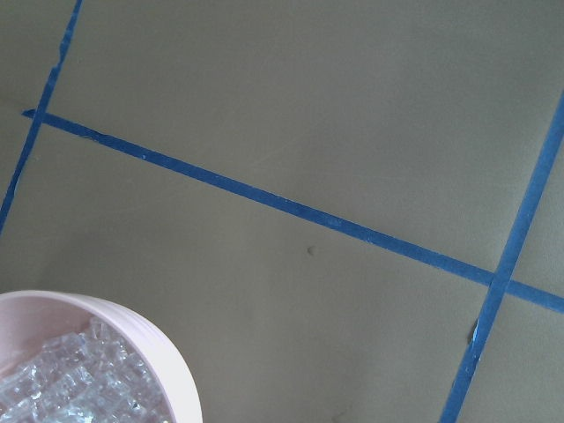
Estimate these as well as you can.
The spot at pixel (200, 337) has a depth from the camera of 32 centimeters.
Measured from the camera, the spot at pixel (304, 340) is 31 centimeters away.
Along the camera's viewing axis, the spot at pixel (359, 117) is 31 centimeters out.
